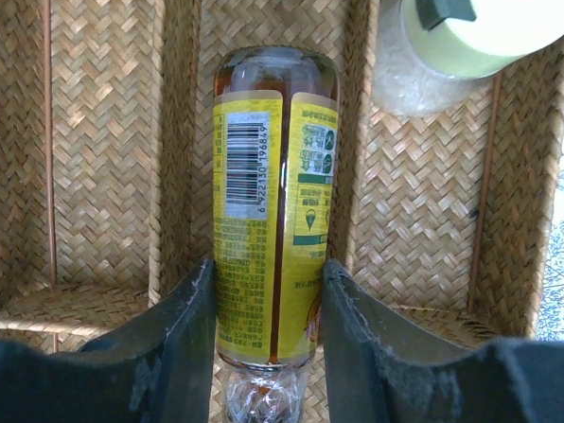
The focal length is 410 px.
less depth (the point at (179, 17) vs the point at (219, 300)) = the point at (219, 300)
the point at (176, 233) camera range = 20.6 cm
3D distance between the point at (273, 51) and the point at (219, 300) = 8.3 cm
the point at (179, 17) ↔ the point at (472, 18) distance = 12.9 cm
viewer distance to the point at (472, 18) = 12.0 cm
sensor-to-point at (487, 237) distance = 22.9 cm
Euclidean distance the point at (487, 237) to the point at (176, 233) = 17.0 cm
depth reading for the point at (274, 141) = 12.5 cm
